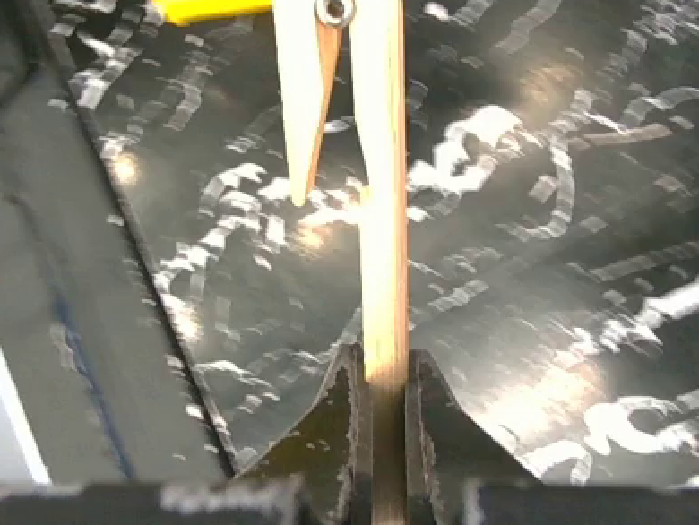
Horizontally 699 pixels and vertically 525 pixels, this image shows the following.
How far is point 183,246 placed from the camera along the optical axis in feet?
1.217

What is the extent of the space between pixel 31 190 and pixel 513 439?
1.010 ft

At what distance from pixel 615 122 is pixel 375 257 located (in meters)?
0.193

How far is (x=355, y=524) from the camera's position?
0.063 meters

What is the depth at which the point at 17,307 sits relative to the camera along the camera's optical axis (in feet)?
1.400

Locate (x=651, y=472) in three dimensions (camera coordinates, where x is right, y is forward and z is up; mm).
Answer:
(117, 262, -81)

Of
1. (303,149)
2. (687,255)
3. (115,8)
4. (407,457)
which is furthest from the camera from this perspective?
(115,8)

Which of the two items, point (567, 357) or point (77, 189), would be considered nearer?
point (567, 357)

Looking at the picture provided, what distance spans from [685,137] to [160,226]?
0.258 m

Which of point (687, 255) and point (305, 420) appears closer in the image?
point (305, 420)

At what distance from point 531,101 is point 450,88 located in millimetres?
36

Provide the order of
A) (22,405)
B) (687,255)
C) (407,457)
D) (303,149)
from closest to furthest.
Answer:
(407,457) → (303,149) → (687,255) → (22,405)

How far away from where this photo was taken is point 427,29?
0.305m

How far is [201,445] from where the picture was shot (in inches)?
14.32

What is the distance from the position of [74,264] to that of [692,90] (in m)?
0.326

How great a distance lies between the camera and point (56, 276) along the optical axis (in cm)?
41.1

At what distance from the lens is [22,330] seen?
425 mm

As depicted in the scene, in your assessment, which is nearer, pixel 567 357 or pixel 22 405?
pixel 567 357

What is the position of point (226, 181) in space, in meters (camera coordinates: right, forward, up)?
(-0.061, 0.357, 0.040)

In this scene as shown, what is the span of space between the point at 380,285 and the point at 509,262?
186 mm

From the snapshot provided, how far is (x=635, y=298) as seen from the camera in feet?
0.869

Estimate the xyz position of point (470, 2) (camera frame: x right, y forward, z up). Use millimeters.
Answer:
(51, 295, 110)

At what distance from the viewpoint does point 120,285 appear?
0.388 meters
